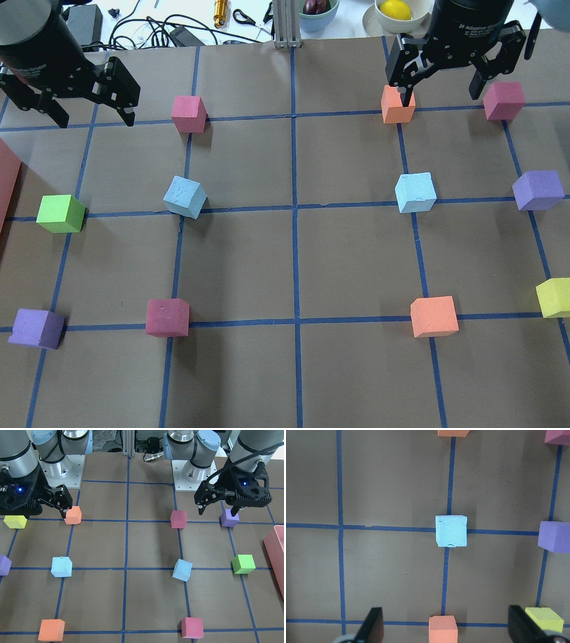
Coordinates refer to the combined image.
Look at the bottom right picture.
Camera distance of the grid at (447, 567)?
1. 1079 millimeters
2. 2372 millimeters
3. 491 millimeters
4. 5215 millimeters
3
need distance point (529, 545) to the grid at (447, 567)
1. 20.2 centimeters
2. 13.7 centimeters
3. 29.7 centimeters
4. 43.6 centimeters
1
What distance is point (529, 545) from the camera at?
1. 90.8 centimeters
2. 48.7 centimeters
2
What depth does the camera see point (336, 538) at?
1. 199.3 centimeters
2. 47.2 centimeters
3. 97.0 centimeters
2
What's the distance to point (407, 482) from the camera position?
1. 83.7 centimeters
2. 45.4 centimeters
2
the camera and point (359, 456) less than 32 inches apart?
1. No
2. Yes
2
